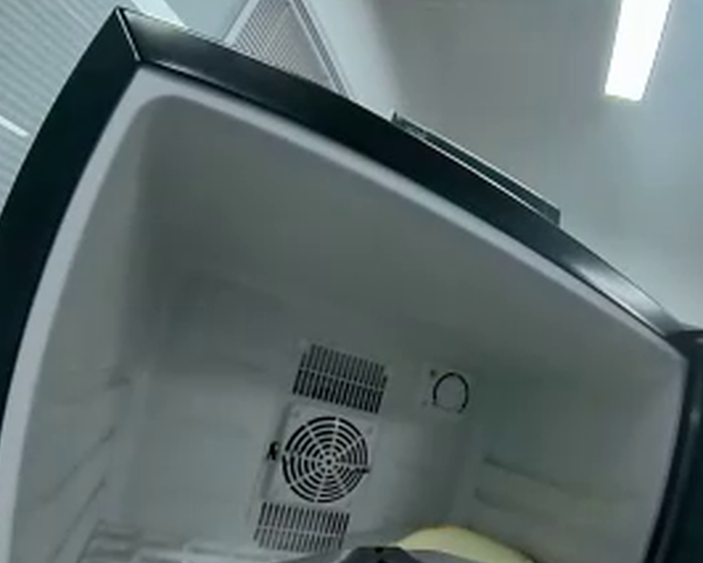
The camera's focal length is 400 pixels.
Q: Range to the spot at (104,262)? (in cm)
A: 14.6 centimeters
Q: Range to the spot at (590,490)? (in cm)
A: 26.4 centimeters
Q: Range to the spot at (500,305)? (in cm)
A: 24.1 centimeters
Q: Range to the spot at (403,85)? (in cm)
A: 247.1 centimeters
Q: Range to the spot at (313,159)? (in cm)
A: 15.6 centimeters
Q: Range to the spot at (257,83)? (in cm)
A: 14.8 centimeters
